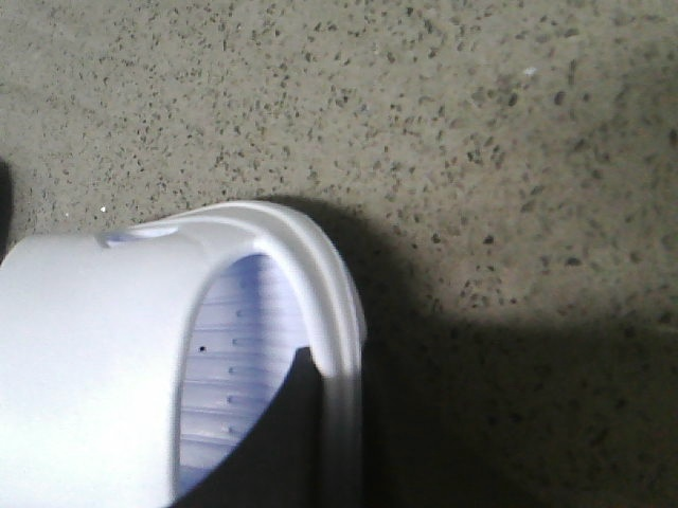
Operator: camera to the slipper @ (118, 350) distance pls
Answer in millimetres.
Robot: The camera is 127 millimetres from the slipper @ (118, 350).
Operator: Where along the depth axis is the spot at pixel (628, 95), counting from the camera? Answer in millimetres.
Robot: About 111 millimetres.
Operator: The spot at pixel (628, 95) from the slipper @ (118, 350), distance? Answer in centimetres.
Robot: Around 13.0 centimetres, point to point.
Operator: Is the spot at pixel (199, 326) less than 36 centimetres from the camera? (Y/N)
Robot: Y
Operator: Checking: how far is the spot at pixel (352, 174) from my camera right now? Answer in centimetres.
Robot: It's roughly 15.3 centimetres from the lens.
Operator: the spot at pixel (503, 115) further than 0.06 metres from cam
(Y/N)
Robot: Y
